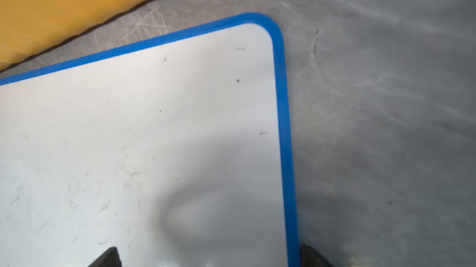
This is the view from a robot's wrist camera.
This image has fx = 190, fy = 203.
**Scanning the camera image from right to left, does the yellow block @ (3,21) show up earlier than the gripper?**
no

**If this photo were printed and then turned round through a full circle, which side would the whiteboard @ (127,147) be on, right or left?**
left

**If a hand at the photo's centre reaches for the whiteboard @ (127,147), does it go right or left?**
left

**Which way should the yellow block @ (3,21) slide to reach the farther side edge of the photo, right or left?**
right

